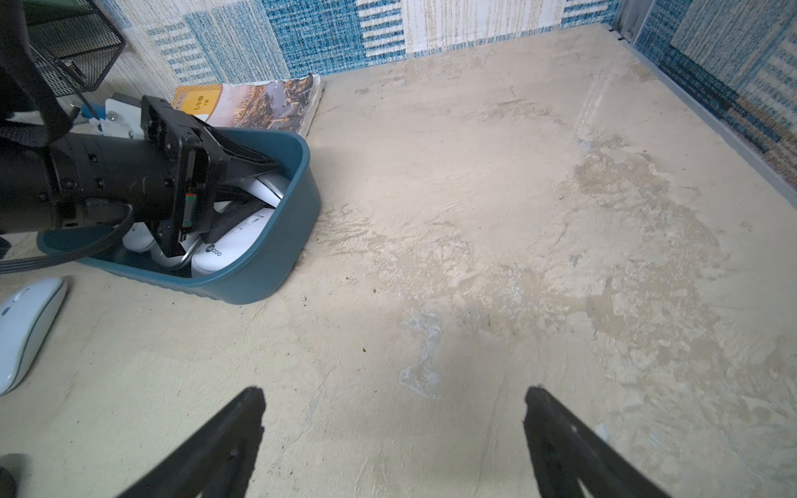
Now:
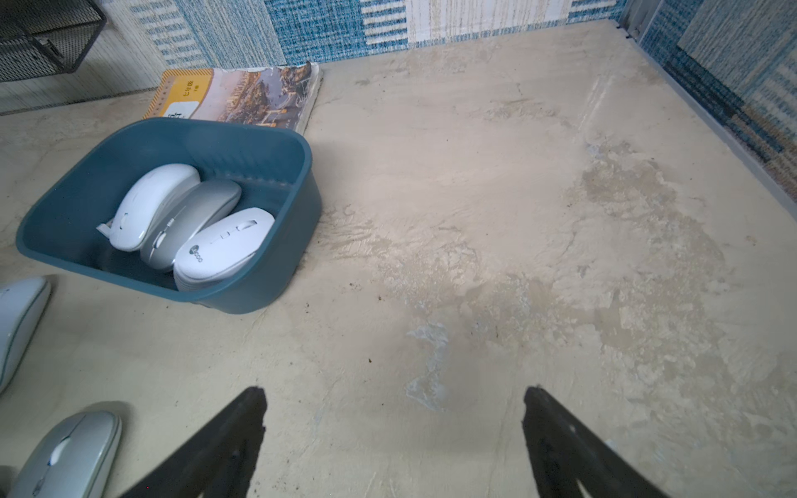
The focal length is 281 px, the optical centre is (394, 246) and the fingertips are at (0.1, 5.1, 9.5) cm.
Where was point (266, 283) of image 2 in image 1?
[266, 276]
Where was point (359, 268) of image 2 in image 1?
[355, 263]
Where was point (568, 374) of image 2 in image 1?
[560, 360]
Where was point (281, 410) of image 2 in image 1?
[277, 398]
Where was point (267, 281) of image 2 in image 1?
[266, 274]
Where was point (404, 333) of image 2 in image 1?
[398, 323]
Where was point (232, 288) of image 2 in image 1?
[232, 275]
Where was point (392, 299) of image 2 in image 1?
[387, 291]
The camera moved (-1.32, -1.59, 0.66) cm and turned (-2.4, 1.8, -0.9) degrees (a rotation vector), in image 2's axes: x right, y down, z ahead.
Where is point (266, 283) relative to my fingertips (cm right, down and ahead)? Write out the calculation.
In image 1: (266, 276)
Lens distortion: small
With the camera's turn undone = (266, 276) rotated by (2.4, -1.8, 0.9) degrees = (255, 262)
Parallax in y = 262 − 283 = -21 px
Pixels from centre = 262 − 246 = 16 px
Depth = (focal length × move down − pixels from centre × move ahead) / parallax = (281 × (-1.59) − 16 × 0.66) / (-21) = (-446.79 − 10.56) / (-21) = -457.35 / (-21) = 21.8 cm
Right of the camera ≈ -9.9 cm
Down from the camera ≈ 2.7 cm
From the fingertips = (right, down, depth) − fingertips = (-9.9, 2.7, 21.8) − (0.1, 5.1, 9.5) = (-10.0, -2.4, 12.3) cm
If I closed now, would that point be between the fingertips? no
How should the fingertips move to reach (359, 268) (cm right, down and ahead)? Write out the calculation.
In image 1: (355, 263)
Lens distortion: small
With the camera's turn undone = (355, 263) rotated by (2.4, -1.8, 0.9) degrees = (346, 251)
Parallax in y = 251 − 268 = -17 px
Pixels from centre = 251 − 246 = 5 px
Depth = (focal length × move down − pixels from centre × move ahead) / parallax = (281 × (-1.59) − 5 × 0.66) / (-17) = (-446.79 − 3.3) / (-17) = -450.09 / (-17) = 26.5 cm
Right of the camera ≈ -3.3 cm
Down from the camera ≈ 1.9 cm
From the fingertips = (right, down, depth) − fingertips = (-3.3, 1.9, 26.5) − (0.1, 5.1, 9.5) = (-3.4, -3.2, 17.0) cm
If I closed now, would that point be between the fingertips? no
